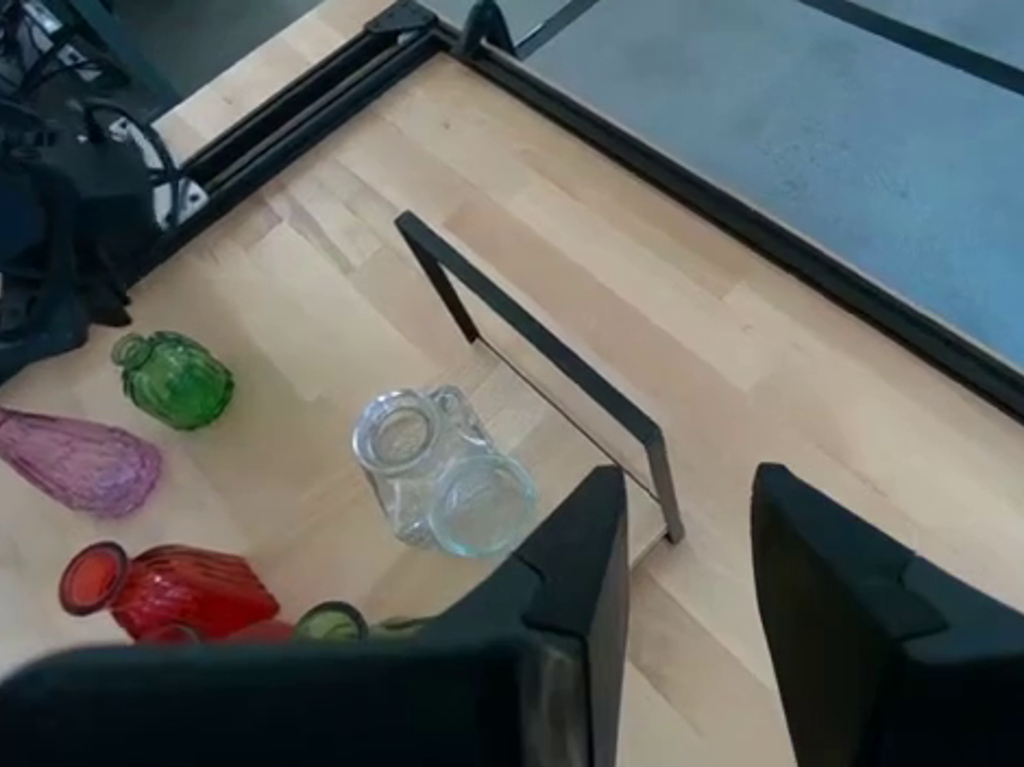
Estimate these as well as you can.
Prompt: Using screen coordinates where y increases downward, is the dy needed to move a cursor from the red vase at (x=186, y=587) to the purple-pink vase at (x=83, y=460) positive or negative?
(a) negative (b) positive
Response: (a)

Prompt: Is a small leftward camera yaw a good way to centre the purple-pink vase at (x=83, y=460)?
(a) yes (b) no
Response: (a)

